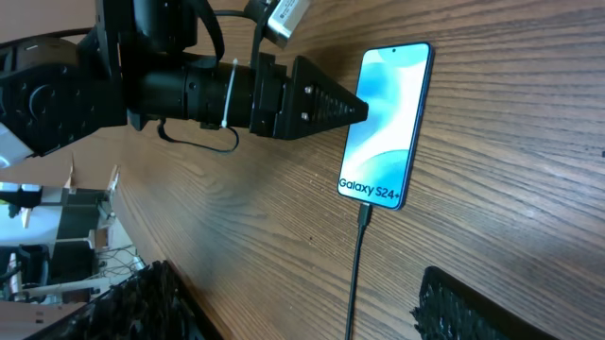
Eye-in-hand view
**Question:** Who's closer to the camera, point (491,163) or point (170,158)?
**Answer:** point (491,163)

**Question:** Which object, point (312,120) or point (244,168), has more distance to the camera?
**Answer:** point (244,168)

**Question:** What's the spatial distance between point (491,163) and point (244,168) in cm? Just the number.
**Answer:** 32

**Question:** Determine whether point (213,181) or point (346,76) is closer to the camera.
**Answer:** point (346,76)

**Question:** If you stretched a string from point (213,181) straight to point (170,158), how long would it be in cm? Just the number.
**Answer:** 19

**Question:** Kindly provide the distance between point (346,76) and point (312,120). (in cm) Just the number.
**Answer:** 12

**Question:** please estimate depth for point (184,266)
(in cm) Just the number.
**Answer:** 56

